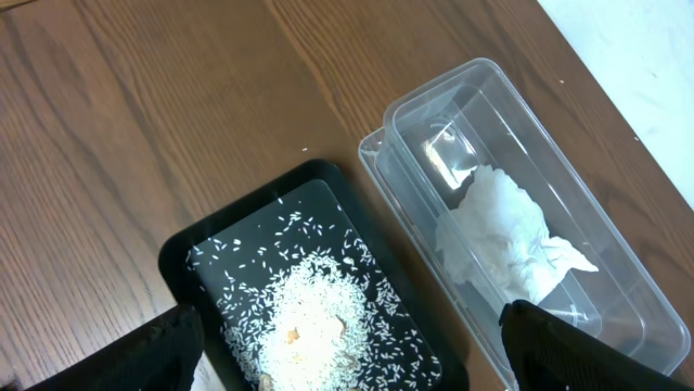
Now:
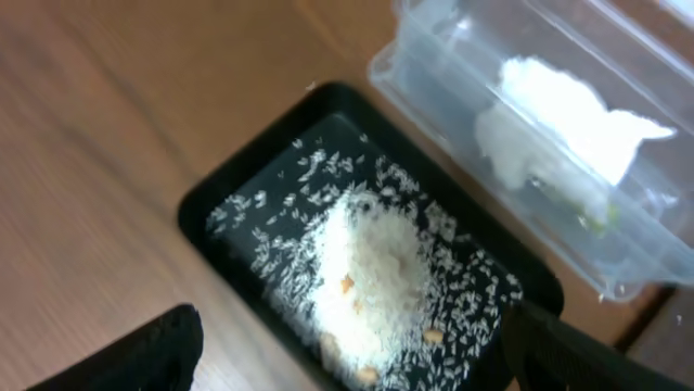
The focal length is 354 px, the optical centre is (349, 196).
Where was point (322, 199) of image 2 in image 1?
[291, 255]
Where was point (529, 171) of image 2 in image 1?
[471, 272]
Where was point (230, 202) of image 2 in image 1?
[212, 241]
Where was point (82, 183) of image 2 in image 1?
[83, 194]
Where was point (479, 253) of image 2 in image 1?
[413, 331]
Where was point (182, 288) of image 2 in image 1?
[149, 308]
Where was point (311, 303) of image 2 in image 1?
[260, 345]
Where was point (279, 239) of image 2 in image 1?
[246, 283]
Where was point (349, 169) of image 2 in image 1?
[321, 234]
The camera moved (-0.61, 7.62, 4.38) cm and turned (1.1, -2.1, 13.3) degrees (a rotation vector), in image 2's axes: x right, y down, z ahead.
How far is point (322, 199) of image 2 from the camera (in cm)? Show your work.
Match in image 1: (291, 255)
Lens distortion: small
Without the rotation = (291, 255) rotated by (-1.1, 2.1, -13.3) degrees = (320, 272)
Parallax in y = 272 - 199 = 73 px
Pixels from centre = 272 - 196 = 76 px
Depth = (focal length * move down - pixels from centre * move ahead) / parallax = (354 * 7.62 - 76 * 4.38) / 73 = (2697.48 - 332.88) / 73 = 2364.6 / 73 = 32.4 cm
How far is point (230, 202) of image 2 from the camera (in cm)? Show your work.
Match in image 1: (212, 241)
Lens distortion: small
Without the rotation = (212, 241) rotated by (-1.1, 2.1, -13.3) degrees = (241, 276)
Parallax in y = 276 - 202 = 74 px
Pixels from centre = 276 - 196 = 80 px
Depth = (focal length * move down - pixels from centre * move ahead) / parallax = (354 * 7.62 - 80 * 4.38) / 74 = (2697.48 - 350.4) / 74 = 2347.08 / 74 = 31.7 cm
